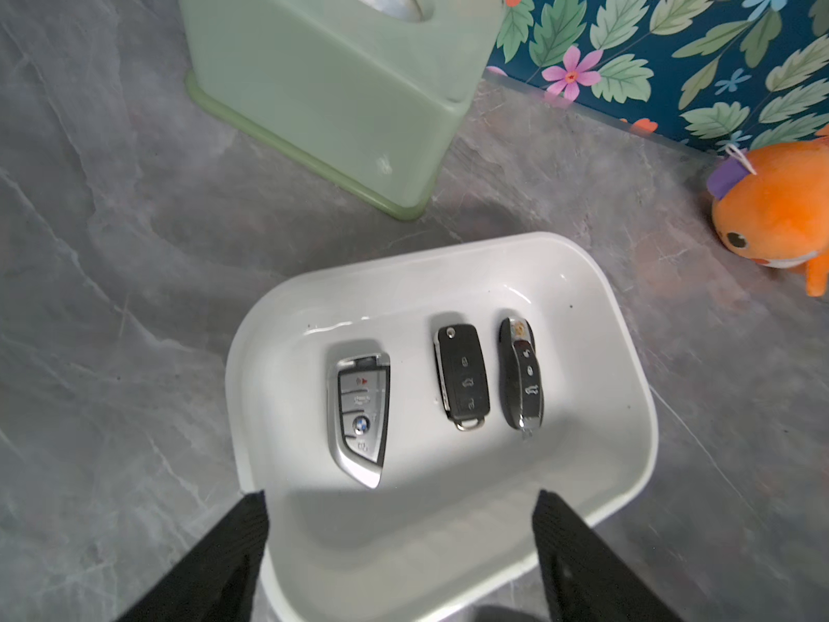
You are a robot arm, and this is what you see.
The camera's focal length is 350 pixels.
Input: Which of the glossy chrome-edged key at (522, 371) or the silver-faced car key at (359, 416) would come nearer the other if slid leftward in the camera's view?
Output: the glossy chrome-edged key
Input: From the camera's view, which side of the silver-faced car key at (359, 416) faces away from the glossy chrome-edged key at (522, 371), right or left, so a sideways reach there won't hit the glossy chrome-edged key at (522, 371)?
Output: left
